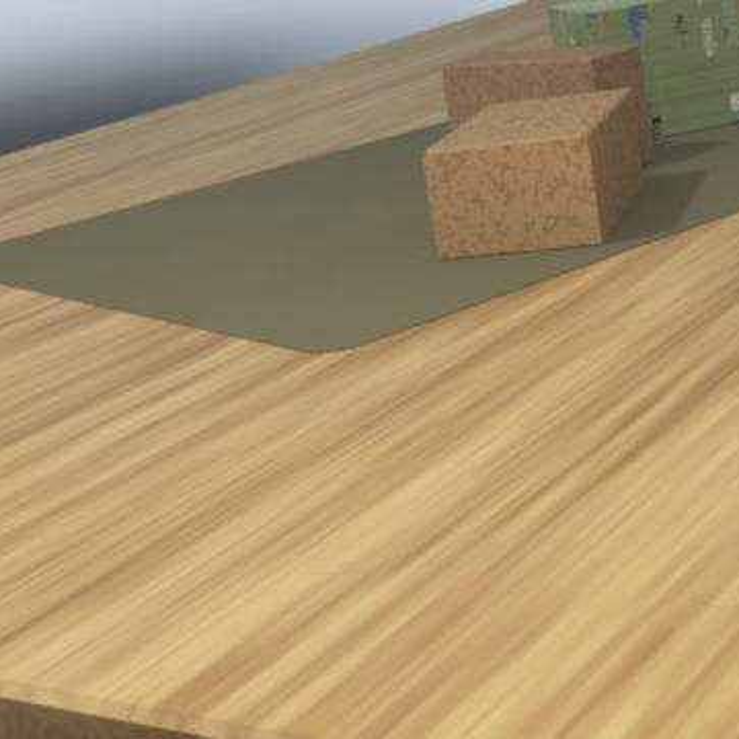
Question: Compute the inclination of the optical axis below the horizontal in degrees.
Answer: about 16 degrees

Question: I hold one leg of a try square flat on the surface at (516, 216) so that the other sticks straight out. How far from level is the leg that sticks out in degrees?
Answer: about 0 degrees

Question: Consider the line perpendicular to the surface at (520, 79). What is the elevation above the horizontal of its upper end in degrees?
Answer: about 0 degrees

